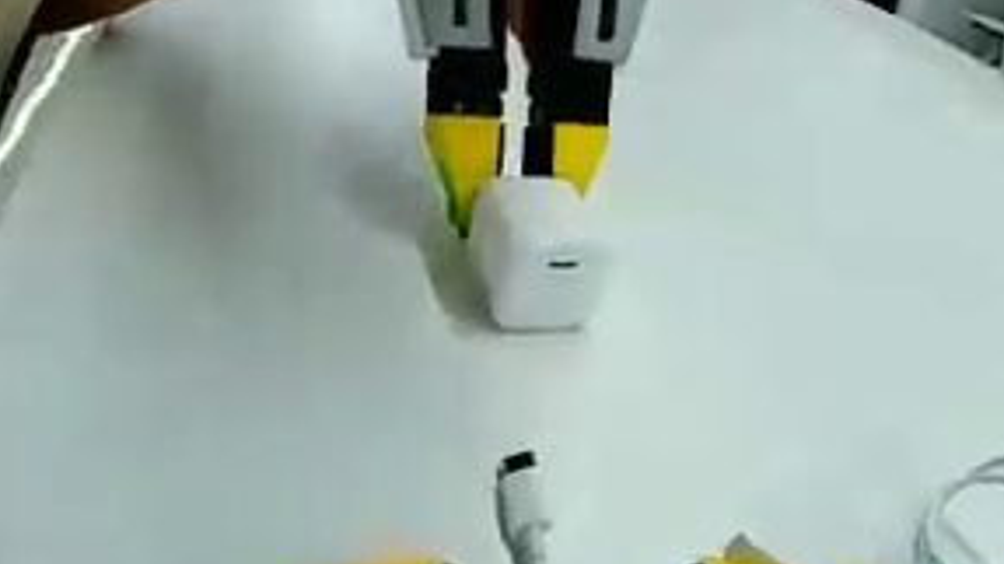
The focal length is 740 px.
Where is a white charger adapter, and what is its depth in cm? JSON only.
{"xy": [536, 257], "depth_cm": 21.1}
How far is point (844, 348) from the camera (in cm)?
25.8
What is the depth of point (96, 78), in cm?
30.8
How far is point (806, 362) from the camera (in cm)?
24.5
